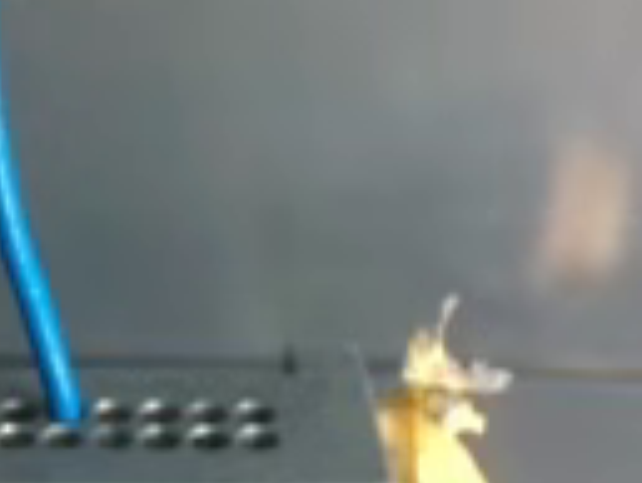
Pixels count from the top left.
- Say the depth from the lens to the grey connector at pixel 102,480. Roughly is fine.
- 110 millimetres
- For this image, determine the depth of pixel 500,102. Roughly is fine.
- 236 millimetres
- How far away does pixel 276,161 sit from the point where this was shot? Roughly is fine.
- 245 millimetres
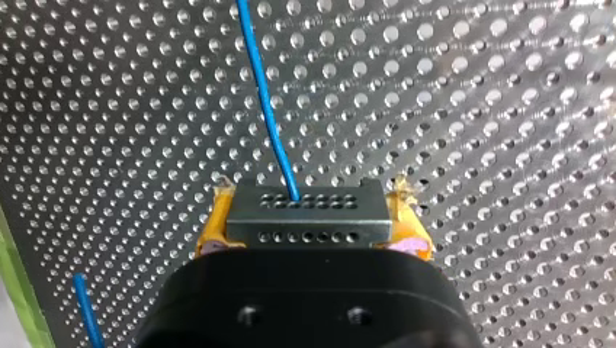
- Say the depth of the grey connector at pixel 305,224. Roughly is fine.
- 114 millimetres
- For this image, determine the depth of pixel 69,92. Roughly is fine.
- 356 millimetres
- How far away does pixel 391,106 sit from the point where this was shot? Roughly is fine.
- 281 millimetres
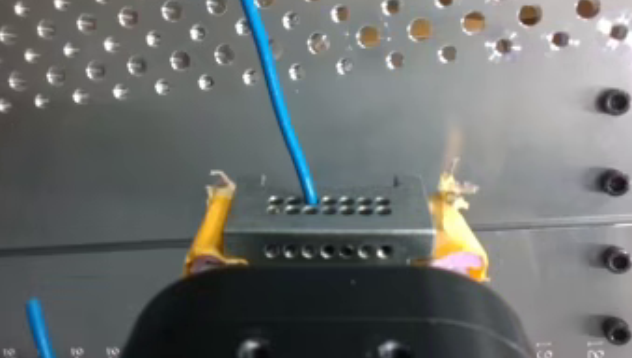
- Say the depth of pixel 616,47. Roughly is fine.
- 198 millimetres
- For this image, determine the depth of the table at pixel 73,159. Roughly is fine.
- 256 millimetres
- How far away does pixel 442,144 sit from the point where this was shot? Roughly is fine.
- 219 millimetres
